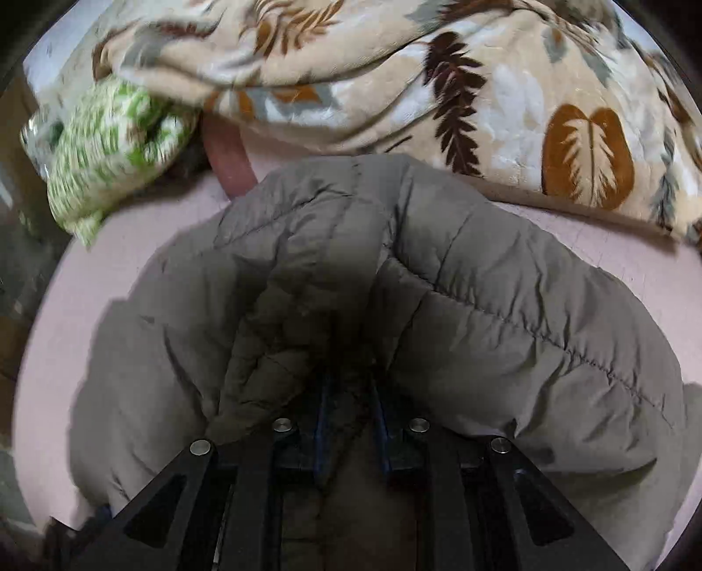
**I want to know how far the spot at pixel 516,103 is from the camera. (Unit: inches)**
6.0in.

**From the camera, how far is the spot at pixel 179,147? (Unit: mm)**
The spot at pixel 179,147 sits about 243mm away.

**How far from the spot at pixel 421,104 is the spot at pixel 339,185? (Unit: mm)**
Somewhere around 126mm.

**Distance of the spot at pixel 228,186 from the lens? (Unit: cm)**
It's roughly 32.2cm from the lens.

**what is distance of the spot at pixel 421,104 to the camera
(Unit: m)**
Close to 0.182m.

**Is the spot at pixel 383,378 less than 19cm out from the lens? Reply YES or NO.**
YES.

